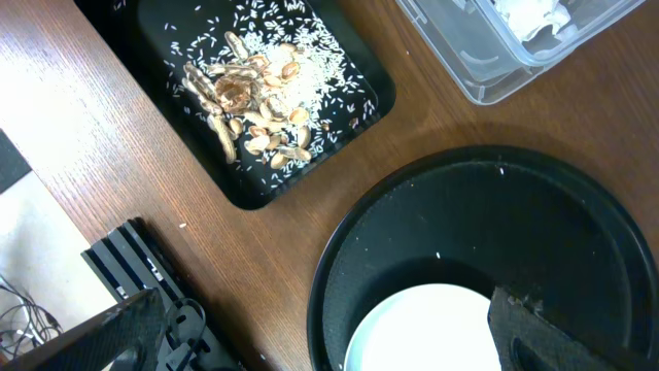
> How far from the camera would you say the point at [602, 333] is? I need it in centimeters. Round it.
36
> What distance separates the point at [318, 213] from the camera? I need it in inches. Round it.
14
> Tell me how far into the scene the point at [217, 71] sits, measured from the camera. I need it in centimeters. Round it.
34
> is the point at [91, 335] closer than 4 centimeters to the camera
No
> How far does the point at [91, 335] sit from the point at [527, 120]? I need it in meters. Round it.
0.40
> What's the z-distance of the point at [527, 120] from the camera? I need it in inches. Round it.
14
